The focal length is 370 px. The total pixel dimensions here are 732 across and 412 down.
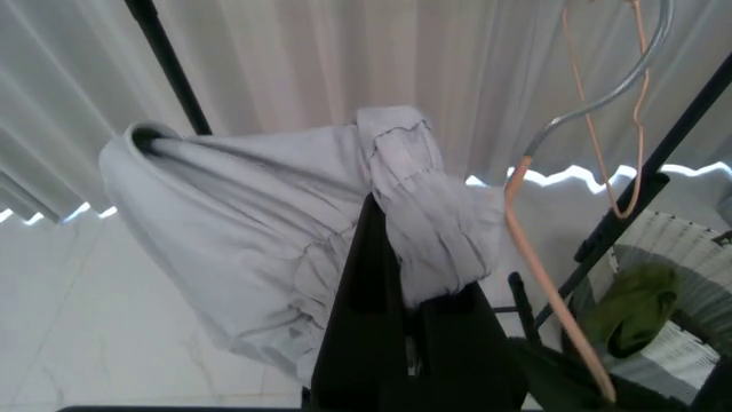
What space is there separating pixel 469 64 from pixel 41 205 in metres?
1.742

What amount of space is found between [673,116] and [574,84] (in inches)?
17.08

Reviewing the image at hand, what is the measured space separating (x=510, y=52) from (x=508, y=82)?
0.359 feet

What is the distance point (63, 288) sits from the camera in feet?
4.509

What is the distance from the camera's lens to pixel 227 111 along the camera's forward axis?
123.9 cm

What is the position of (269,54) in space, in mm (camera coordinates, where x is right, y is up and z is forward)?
(-293, 462, 1103)

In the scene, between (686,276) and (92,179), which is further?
(92,179)

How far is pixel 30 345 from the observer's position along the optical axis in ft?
4.128

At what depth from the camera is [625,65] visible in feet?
3.799

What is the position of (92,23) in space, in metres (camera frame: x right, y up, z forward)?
(-0.761, 0.512, 1.007)

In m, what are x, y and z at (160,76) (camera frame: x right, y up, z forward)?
(-0.633, 0.406, 1.122)

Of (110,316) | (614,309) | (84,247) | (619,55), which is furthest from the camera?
(84,247)

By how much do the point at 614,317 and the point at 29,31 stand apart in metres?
1.615

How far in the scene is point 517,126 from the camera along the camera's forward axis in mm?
1305

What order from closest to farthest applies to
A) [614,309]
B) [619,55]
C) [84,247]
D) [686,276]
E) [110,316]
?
[614,309] → [686,276] → [619,55] → [110,316] → [84,247]

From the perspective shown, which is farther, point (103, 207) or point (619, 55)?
point (103, 207)

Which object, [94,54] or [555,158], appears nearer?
[94,54]

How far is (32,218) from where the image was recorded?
1.561 meters

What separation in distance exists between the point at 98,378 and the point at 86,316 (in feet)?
0.806

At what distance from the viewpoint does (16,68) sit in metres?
1.057

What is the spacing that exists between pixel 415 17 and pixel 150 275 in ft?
4.229

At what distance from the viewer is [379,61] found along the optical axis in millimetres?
1133

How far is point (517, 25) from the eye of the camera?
104.5 cm
